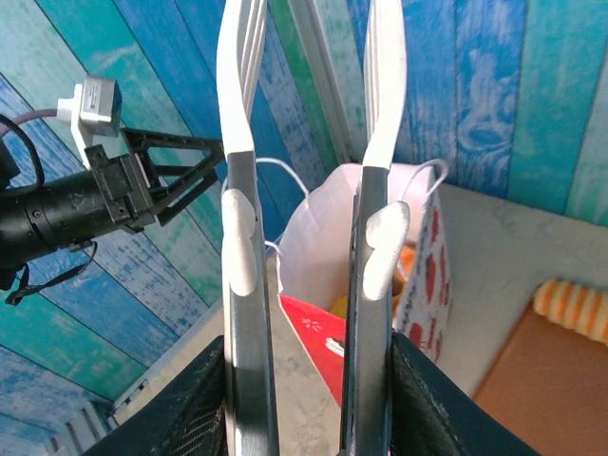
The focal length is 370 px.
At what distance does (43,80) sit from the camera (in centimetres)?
45.0

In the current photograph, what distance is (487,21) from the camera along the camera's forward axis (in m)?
0.510

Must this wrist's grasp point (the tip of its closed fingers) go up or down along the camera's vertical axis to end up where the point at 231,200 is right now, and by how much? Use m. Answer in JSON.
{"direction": "up", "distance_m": 0.038}

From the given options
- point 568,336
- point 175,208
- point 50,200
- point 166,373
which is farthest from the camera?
point 166,373

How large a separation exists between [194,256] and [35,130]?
0.325 metres

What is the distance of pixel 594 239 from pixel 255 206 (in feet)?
2.172

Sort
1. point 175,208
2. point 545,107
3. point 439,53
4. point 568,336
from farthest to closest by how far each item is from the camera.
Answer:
point 439,53 → point 545,107 → point 568,336 → point 175,208

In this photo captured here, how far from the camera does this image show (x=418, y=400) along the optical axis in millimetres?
68

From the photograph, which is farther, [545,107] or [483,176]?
[483,176]

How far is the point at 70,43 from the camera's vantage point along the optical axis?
0.457 meters

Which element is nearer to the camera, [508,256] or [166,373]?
[508,256]

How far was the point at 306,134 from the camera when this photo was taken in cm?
80.8

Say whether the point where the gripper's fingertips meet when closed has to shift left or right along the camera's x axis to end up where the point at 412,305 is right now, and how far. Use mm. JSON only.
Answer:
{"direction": "right", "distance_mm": 96}

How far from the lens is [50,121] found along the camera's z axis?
0.469 meters

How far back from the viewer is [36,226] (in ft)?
0.921

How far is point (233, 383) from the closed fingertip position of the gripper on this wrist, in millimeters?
23

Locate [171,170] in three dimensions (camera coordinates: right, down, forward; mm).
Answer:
(-137, -57, 383)

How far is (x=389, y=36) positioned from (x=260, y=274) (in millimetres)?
73

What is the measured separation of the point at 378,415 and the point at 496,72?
606 millimetres

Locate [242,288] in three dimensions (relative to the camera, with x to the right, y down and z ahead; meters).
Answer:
(-0.014, 0.014, 0.084)

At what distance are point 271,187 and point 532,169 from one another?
48.1 cm

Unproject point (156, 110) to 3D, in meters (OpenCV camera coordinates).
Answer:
(-0.224, -0.174, 0.561)

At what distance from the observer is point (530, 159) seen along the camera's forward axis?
0.605 meters

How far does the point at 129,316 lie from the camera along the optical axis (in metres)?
0.650

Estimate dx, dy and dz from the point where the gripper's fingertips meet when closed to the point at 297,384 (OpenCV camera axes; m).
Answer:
(-0.011, 0.206, 0.464)

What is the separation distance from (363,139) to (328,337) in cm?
59.1

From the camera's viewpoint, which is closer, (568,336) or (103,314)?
(568,336)
